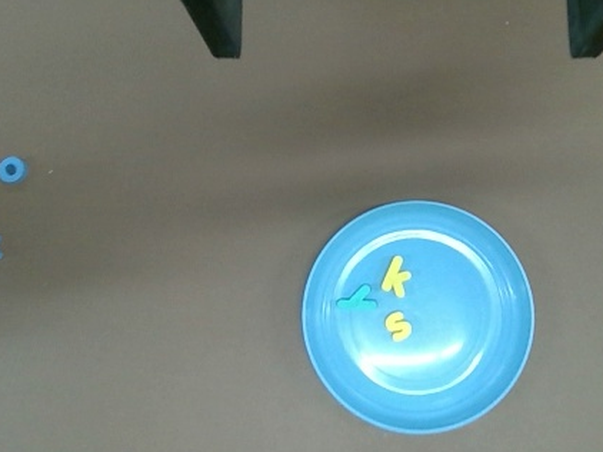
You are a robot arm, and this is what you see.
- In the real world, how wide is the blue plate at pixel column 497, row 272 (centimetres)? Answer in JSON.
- {"result_cm": 19.8}
